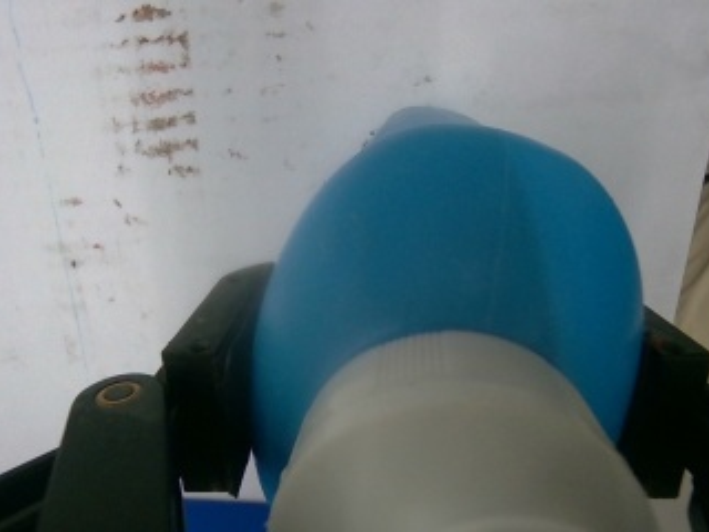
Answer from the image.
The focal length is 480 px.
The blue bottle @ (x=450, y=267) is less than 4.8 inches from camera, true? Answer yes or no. yes
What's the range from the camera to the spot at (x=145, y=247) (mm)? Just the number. 237
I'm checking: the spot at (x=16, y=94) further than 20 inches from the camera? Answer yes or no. no
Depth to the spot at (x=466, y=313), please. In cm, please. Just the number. 6.6
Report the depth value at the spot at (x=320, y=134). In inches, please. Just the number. 8.5
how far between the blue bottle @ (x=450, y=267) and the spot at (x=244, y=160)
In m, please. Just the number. 0.174
